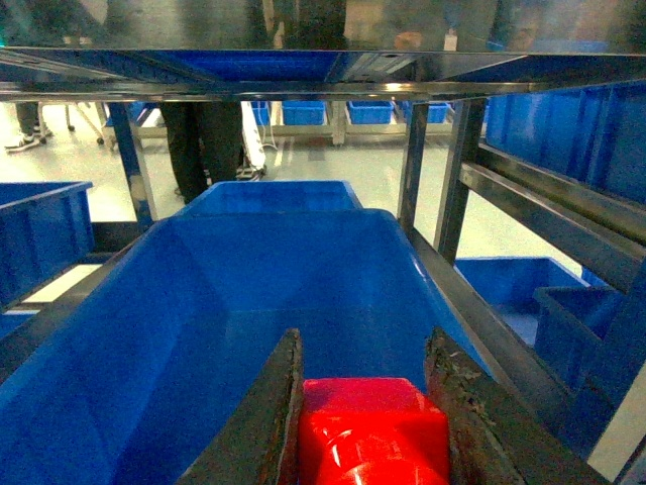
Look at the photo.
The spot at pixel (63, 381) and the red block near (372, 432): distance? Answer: 32.2 centimetres.
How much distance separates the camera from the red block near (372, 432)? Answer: 7.5 centimetres.
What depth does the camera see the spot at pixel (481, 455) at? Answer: 6.6 centimetres.
